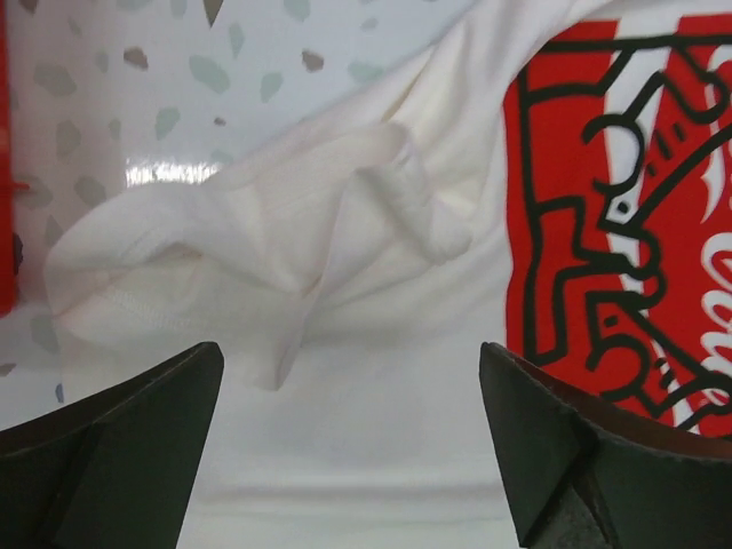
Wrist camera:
[INFO] camera range to the spot at pixel column 71, row 515 (meters): 0.073
[INFO] the spot at pixel column 413, row 527 depth from viewpoint (meters): 0.244
[INFO] nearer the camera, the spot at pixel column 562, row 264 or the spot at pixel column 575, row 432: spot at pixel column 575, row 432
[INFO] distance from camera to the spot at pixel column 144, row 494 (meters): 0.097
[INFO] the spot at pixel column 411, row 125 depth (from camera) (meters): 0.219
[INFO] the spot at pixel column 562, row 264 → the spot at pixel column 413, row 527 length (meters): 0.165
